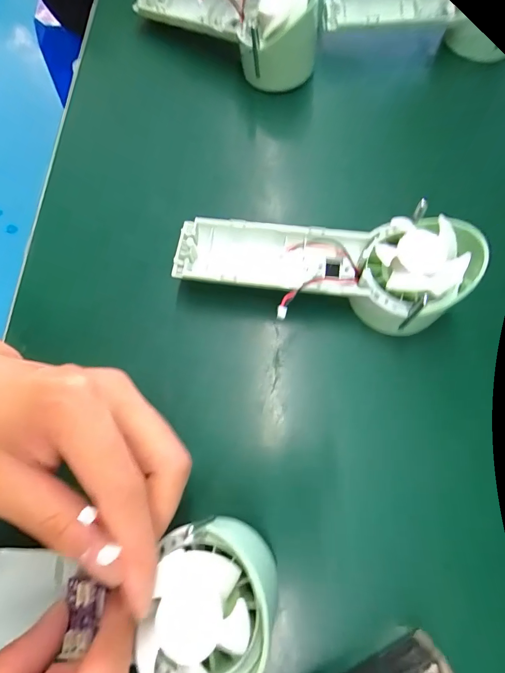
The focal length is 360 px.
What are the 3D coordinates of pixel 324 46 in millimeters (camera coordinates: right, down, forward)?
(62, -247, 311)

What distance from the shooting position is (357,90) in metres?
0.348

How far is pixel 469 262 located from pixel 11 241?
2746mm

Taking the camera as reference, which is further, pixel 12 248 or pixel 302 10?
pixel 12 248

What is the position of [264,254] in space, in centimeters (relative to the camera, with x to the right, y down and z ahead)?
(0.8, -5.5, 24.5)

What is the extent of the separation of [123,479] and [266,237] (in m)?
0.163

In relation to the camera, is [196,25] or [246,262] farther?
[196,25]

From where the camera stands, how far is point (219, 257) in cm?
25.5

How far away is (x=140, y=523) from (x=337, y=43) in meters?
0.376

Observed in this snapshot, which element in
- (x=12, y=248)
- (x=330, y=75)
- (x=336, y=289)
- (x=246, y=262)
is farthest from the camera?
(x=12, y=248)

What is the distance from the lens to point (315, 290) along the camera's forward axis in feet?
0.705

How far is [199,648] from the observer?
141mm

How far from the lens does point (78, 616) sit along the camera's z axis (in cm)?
16.8

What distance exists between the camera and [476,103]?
0.318 m

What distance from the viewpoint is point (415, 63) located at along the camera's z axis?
31.4 centimetres

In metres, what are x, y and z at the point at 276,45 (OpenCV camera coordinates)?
(0.018, -0.228, 0.286)

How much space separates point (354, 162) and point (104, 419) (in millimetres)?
424

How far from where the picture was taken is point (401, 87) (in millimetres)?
332

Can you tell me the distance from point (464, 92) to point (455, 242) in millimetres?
211

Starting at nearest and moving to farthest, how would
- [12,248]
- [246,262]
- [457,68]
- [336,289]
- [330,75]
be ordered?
[336,289]
[246,262]
[457,68]
[330,75]
[12,248]

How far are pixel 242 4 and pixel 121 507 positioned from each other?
370 mm

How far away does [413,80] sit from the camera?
0.325 meters

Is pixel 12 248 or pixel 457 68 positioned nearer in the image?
pixel 457 68
